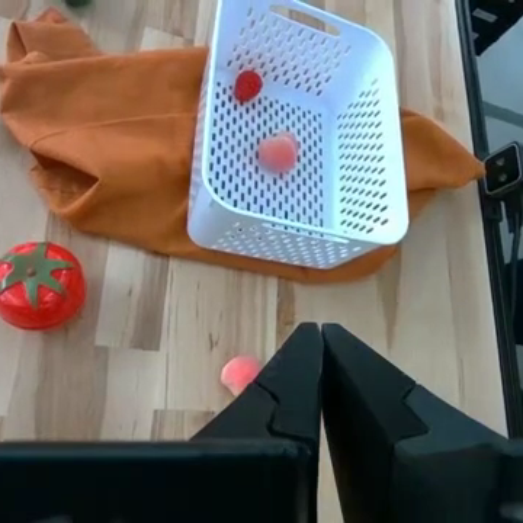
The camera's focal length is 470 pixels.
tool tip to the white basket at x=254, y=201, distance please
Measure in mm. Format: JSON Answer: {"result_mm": 292}
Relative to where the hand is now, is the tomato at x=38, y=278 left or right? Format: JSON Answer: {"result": "left"}
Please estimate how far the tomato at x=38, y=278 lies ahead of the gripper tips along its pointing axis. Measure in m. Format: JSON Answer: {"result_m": 0.159}
